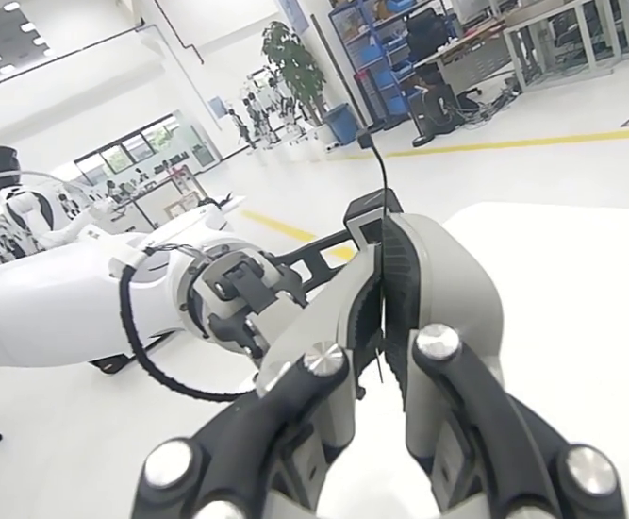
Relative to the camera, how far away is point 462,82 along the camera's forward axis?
3777 millimetres

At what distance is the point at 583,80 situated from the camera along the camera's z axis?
3113 mm

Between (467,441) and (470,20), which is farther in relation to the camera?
(470,20)

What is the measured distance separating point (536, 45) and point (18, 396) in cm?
526.7

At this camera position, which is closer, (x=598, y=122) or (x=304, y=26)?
(x=598, y=122)

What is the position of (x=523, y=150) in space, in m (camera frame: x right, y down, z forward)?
(1.432, -0.742, 2.631)

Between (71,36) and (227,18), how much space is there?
2.21 metres

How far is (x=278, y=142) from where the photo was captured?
21.018 feet

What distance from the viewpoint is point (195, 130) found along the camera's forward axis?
6.85 meters

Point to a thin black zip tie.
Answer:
(382, 175)

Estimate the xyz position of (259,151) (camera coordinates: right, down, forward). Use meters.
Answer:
(-0.782, -1.693, 6.675)

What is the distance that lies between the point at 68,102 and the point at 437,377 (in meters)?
7.71

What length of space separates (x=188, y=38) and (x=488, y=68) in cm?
475.2

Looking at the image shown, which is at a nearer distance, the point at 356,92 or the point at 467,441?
the point at 467,441

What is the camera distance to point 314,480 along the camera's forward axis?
0.294 ft

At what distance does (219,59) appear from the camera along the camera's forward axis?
21.734ft

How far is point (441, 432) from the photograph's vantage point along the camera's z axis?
0.09m

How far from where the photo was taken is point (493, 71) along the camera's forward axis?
373.6 centimetres
